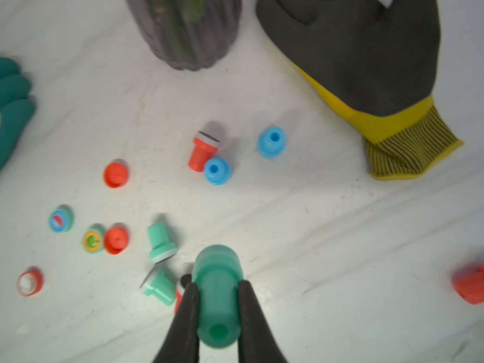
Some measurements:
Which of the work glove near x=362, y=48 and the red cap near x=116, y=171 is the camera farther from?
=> The red cap.
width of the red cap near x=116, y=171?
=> 29 mm.
